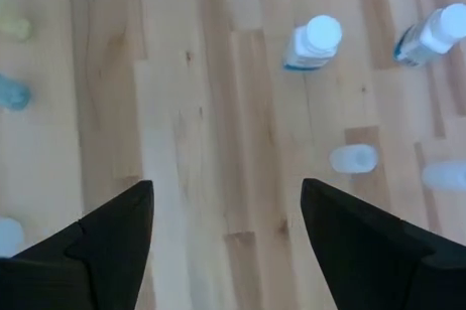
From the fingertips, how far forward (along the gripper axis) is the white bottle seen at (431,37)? Roughly 29cm
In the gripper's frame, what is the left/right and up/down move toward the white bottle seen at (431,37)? Right by 26cm and up by 4cm
